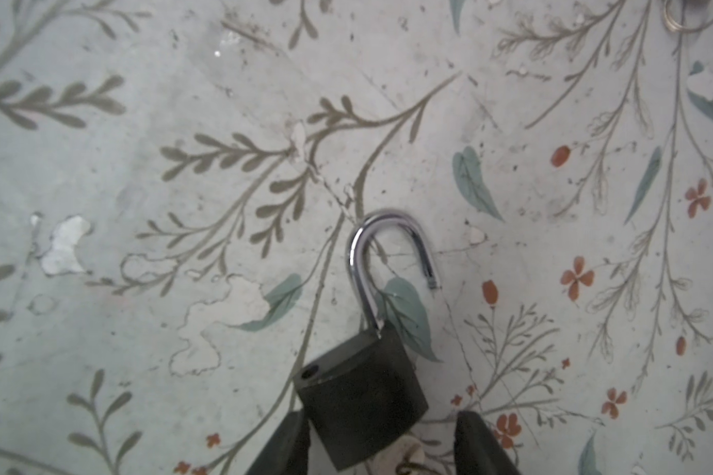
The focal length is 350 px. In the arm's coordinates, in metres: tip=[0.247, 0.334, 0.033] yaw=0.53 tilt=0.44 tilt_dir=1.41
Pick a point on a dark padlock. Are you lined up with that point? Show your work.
Dark padlock: pixel (362, 404)
Going straight down, the gripper lands at: (379, 430)
Error right in the image ≈ -0.005 m
Error up in the image ≈ 0.010 m
Image right, in the arm's axes = (cos(yaw), sin(yaw)) = (cos(0.53), sin(0.53)) = (0.863, 0.506)
Image up, in the arm's axes = (-sin(yaw), cos(yaw)) = (-0.506, 0.863)
Move = error right * image right + error up * image up = -0.005 * (0.863, 0.506) + 0.010 * (-0.506, 0.863) = (-0.009, 0.006) m
Target = tip + move = (0.247, 0.334) + (-0.009, 0.006) = (0.238, 0.340) m
Length of the move = sqrt((-0.009)^2 + 0.006^2) = 0.011 m
Lined up (within 0.02 m)? 0.011 < 0.02, so yes
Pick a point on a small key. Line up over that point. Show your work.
Small key: pixel (404, 455)
Going straight down, the gripper lands at: (379, 430)
Error right in the image ≈ 0.014 m
Error up in the image ≈ -0.022 m
Image right, in the arm's axes = (cos(yaw), sin(yaw)) = (cos(0.53), sin(0.53)) = (0.863, 0.506)
Image up, in the arm's axes = (-sin(yaw), cos(yaw)) = (-0.506, 0.863)
Move = error right * image right + error up * image up = 0.014 * (0.863, 0.506) + (-0.022) * (-0.506, 0.863) = (0.023, -0.012) m
Target = tip + move = (0.247, 0.334) + (0.023, -0.012) = (0.270, 0.322) m
Length of the move = sqrt(0.023^2 + (-0.012)^2) = 0.026 m
Already lined up (within 0.02 m)? 0.026 >= 0.02, so no
